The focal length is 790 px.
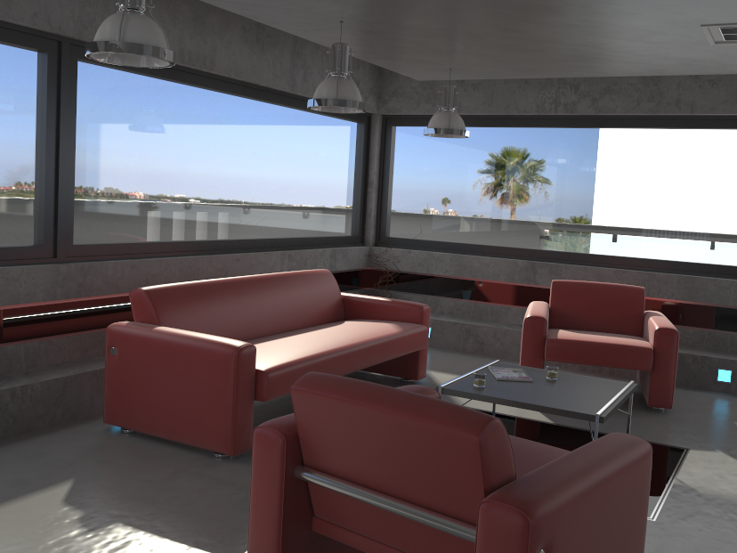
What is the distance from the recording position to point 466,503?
8.15 ft

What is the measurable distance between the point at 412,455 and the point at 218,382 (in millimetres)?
2104

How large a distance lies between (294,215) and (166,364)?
3450 mm

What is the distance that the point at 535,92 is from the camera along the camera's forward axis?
795cm

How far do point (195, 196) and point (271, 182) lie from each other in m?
1.07

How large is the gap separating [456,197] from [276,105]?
2.33 m

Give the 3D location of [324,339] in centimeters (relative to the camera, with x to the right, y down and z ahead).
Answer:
(-31, 44, 550)

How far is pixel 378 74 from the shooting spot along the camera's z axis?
875 centimetres

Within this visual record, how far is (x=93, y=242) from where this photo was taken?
565 centimetres

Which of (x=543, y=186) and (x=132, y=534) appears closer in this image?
(x=132, y=534)

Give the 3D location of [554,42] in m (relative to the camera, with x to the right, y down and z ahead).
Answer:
(1.26, -1.58, 5.32)

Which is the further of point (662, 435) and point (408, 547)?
point (662, 435)

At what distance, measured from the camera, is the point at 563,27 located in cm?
485

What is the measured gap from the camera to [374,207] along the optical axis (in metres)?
8.97

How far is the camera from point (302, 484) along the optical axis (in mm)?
2965

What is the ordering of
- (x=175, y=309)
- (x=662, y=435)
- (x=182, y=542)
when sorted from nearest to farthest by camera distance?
(x=182, y=542) → (x=175, y=309) → (x=662, y=435)

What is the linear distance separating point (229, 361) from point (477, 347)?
4089 millimetres

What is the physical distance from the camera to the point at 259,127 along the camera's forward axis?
7.21 metres

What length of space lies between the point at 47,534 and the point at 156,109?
357cm

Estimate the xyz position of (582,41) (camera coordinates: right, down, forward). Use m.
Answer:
(1.43, -1.57, 5.24)

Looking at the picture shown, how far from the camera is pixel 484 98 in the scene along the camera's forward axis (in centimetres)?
821

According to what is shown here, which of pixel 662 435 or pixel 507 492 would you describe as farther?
pixel 662 435

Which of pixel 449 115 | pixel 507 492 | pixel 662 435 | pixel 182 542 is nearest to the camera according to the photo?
pixel 507 492
